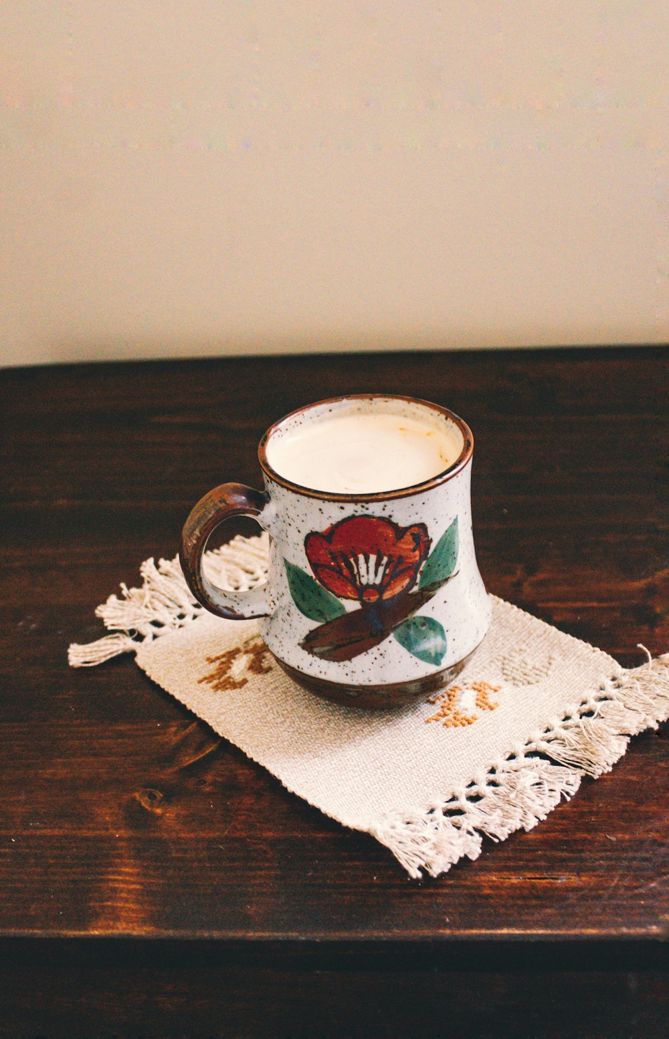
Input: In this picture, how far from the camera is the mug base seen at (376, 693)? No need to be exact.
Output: 50 centimetres
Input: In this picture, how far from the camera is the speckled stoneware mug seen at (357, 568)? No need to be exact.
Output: 48 centimetres
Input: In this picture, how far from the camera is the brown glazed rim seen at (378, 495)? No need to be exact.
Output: 46 centimetres
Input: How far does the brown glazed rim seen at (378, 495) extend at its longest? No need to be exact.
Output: 8 centimetres
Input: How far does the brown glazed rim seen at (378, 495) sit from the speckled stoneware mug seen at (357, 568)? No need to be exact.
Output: 3 centimetres
